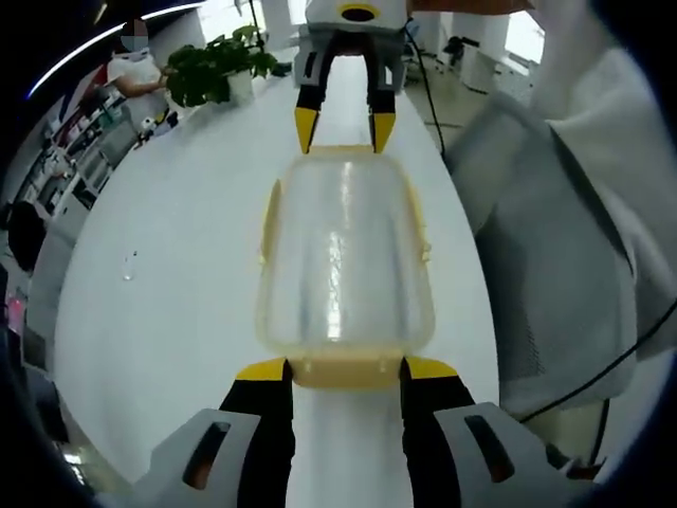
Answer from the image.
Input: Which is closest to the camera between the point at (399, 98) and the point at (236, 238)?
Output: point at (236, 238)
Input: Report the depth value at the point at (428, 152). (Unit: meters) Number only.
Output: 0.368
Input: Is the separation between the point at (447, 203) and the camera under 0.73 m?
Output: Yes.
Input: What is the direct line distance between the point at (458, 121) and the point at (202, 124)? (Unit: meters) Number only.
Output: 2.389
